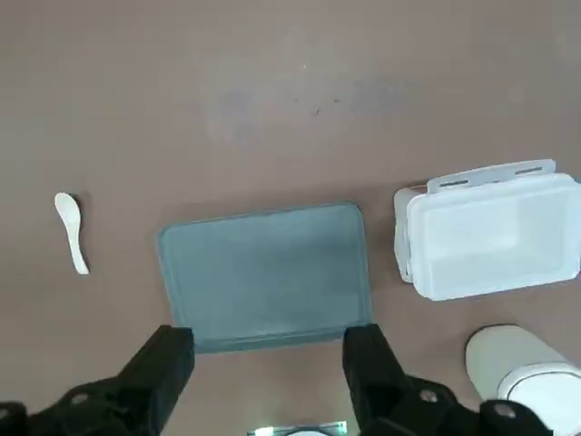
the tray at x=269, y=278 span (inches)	14
